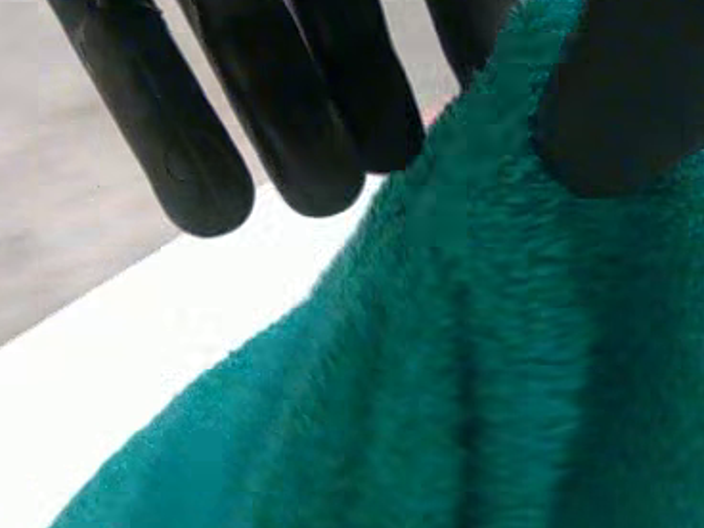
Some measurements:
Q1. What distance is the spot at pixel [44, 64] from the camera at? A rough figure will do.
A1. 28 inches

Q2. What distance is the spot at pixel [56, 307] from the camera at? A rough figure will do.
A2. 28 inches

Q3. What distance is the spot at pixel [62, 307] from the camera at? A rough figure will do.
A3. 28 inches

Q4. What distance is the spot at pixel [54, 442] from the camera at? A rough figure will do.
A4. 18 inches

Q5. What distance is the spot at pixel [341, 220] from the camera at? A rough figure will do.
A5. 25 inches

